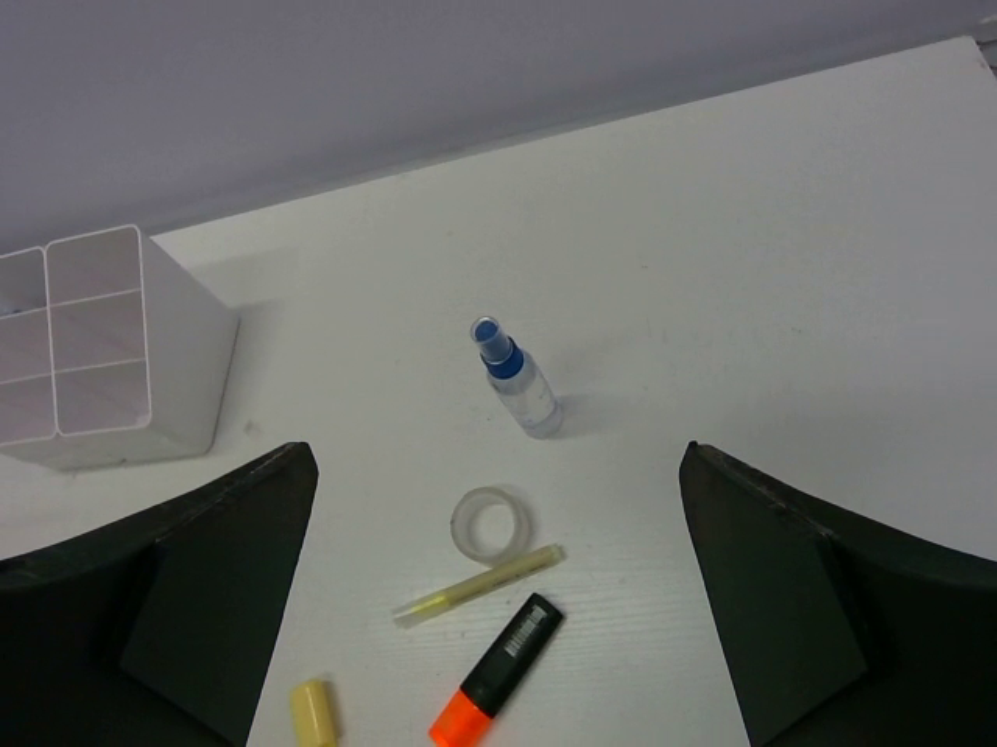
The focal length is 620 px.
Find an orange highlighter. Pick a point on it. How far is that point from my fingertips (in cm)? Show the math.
Where the fingertips would meet: at (493, 457), depth: about 14.9 cm
Orange highlighter: at (461, 724), depth: about 35.9 cm
Ahead = object depth - fingertip depth = 35.9 - 14.9 = 21.0 cm
Right of the fingertips: about -1.9 cm
Down from the fingertips: about 18.8 cm
Straight-line distance = sqrt(ahead^2 + right^2 + down^2) = sqrt(21.0^2 + (-1.9)^2 + 18.8^2) = 28.2 cm
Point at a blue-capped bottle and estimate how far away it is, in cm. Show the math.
Location: (517, 380)
Opposite edges: (496, 389), (534, 364)
Apparent span = sqrt((534 - 496)^2 + (389 - 364)^2) = 45 px
Physical span: about 2.8 cm
Depth = focal length * physical span / apparent span = 620 * 2.8 / 45 = 38.6 cm
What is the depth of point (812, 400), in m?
0.394
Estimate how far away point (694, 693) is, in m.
0.343
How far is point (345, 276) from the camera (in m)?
0.572
